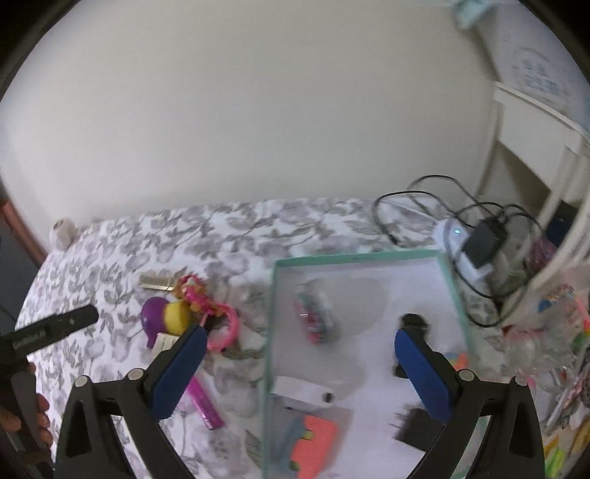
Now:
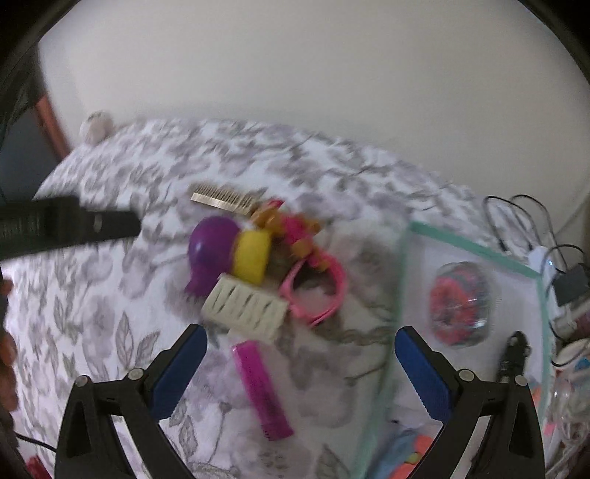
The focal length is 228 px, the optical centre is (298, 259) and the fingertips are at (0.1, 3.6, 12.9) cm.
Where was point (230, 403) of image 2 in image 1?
[185, 411]
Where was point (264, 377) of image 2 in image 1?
[198, 389]
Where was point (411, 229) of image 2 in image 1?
[278, 267]
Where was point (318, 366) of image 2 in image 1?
[231, 377]
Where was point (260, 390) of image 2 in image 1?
[198, 398]
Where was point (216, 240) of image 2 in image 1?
[153, 312]
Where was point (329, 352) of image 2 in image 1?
[235, 367]
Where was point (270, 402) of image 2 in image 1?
[207, 406]
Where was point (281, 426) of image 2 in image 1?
[216, 420]
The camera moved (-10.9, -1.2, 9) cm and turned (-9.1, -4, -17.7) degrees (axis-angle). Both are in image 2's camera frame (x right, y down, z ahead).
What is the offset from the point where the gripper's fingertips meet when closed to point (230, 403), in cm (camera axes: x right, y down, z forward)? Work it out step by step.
Match in image 1: (185, 411)
Lens distortion: too large to triangulate
Depth ≈ 14.3 cm
Right of the camera ≈ -5.3 cm
Down from the camera ≈ 11.1 cm
From the fingertips = (right, down, depth) - fingertips = (-5.3, 11.1, 14.3) - (0.1, 3.6, 12.9) = (-5.4, 7.5, 1.4) cm
Would the fingertips close on that exact spot? no
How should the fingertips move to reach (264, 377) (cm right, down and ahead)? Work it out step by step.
Match in image 1: (198, 389)
Lens distortion: too large to triangulate
Depth ≈ 14.8 cm
Right of the camera ≈ -2.5 cm
Down from the camera ≈ 8.6 cm
From the fingertips = (right, down, depth) - fingertips = (-2.5, 8.6, 14.8) - (0.1, 3.6, 12.9) = (-2.6, 5.0, 1.9) cm
Would the fingertips close on that exact spot? no
